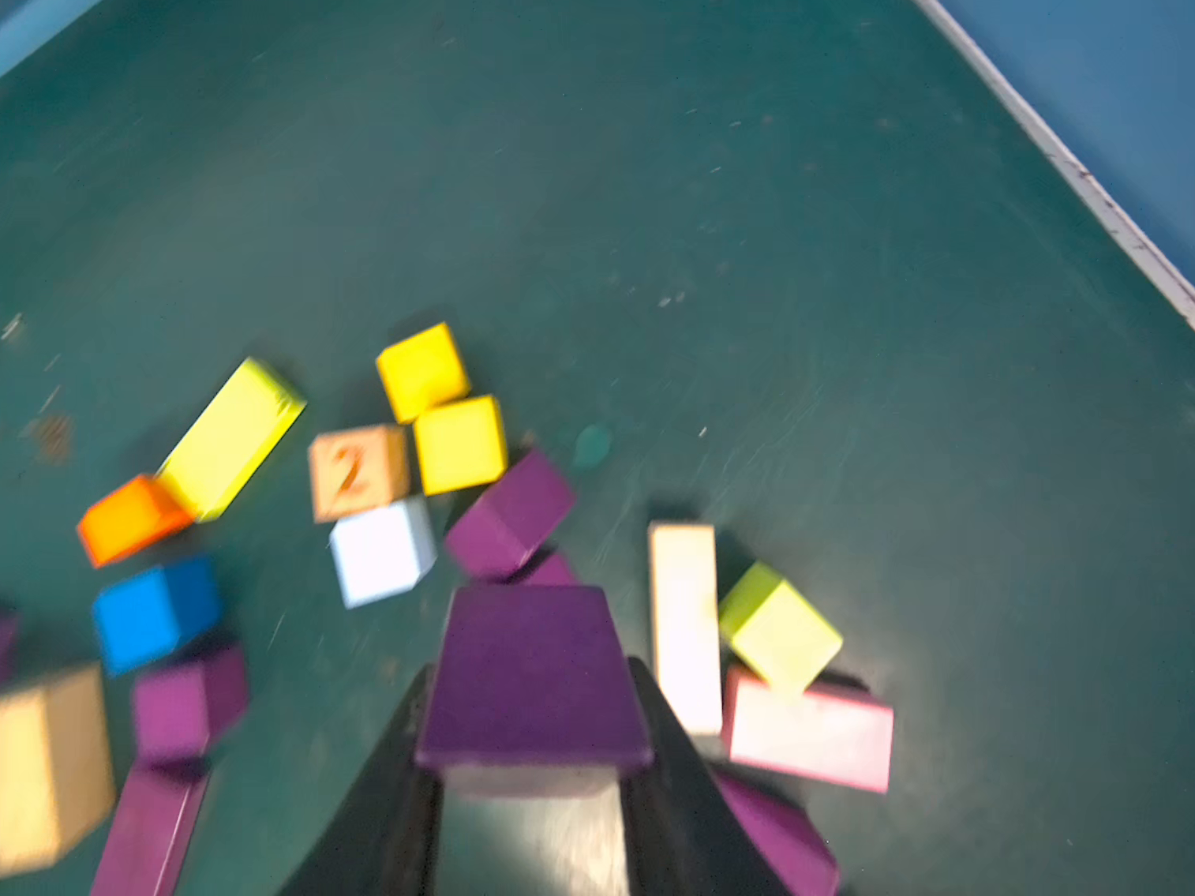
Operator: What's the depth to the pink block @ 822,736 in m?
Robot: Roughly 0.211 m
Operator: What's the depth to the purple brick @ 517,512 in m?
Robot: Roughly 0.216 m
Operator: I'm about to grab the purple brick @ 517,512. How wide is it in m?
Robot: Roughly 0.030 m
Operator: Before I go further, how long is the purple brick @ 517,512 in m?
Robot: Roughly 0.057 m
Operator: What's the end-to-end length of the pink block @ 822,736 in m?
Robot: Roughly 0.064 m
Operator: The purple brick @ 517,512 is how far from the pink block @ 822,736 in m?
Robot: Roughly 0.146 m
